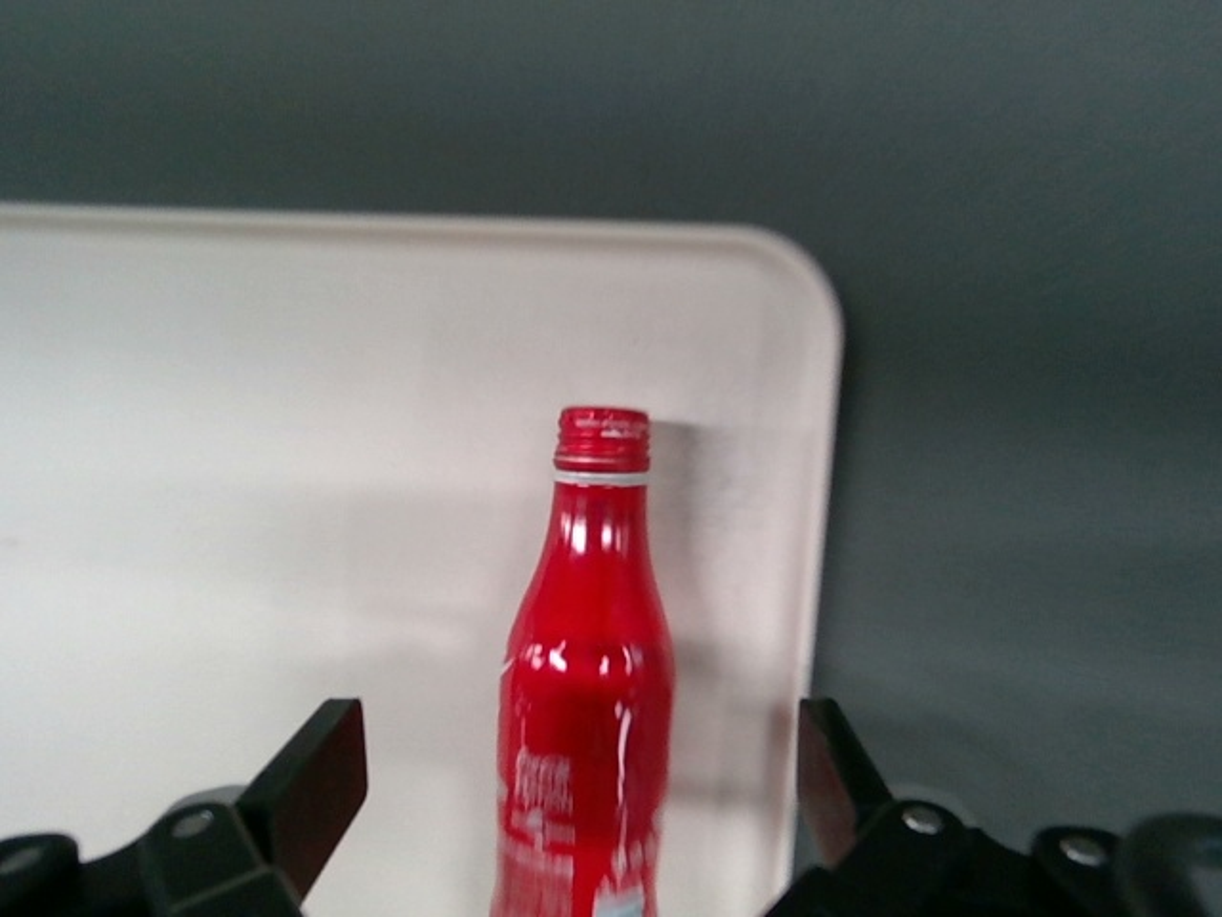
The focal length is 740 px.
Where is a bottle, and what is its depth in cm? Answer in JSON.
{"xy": [587, 673], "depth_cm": 21.0}
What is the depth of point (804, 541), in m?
0.243
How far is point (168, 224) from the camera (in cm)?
28.4
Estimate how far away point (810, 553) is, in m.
0.243
